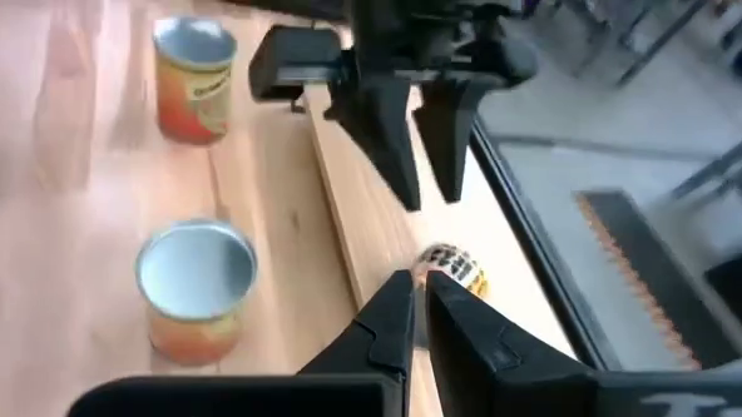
- hand lateral shift for the can seen at (197, 258): left 5.0 inches
- TCP advance needed to reach the can seen at (197, 258): 5.1 inches
